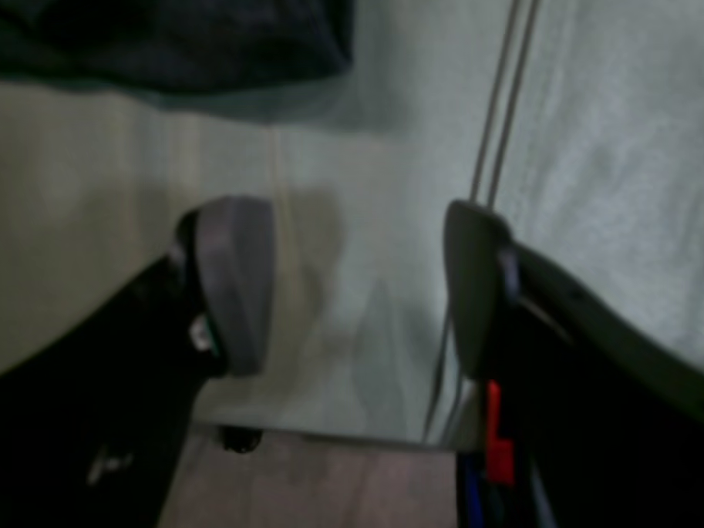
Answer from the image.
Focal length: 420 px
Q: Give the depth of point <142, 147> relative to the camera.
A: About 163 mm
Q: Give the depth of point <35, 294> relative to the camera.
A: About 179 mm
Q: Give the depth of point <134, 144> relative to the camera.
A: About 163 mm
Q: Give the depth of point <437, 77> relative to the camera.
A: About 150 mm
